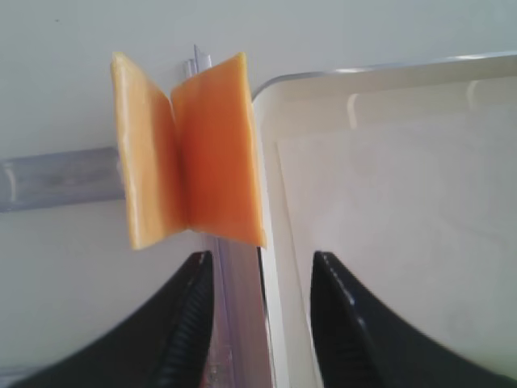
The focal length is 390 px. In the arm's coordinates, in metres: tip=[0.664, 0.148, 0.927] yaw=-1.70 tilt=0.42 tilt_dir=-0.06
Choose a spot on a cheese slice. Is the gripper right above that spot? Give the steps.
Cheese slice: at (148, 145)
Spot straight below the gripper: (264, 241)
Error right in the image ≈ -0.053 m
Error up in the image ≈ 0.045 m
Image right, in the arm's axes = (cos(yaw), sin(yaw)) = (cos(-1.70), sin(-1.70)) = (-0.129, -0.992)
Image up, in the arm's axes = (-sin(yaw), cos(yaw)) = (0.992, -0.129)
Move = error right · image right + error up · image up = -0.053 · (-0.129, -0.992) + 0.045 · (0.992, -0.129) = (0.051, 0.047) m
New position = tip + move = (0.664, 0.148) + (0.051, 0.047) = (0.715, 0.195) m
Length of the move = √(0.051² + 0.047²) = 0.069 m
Lined up (within 0.02 m)? 0.069 ≥ 0.02, so no
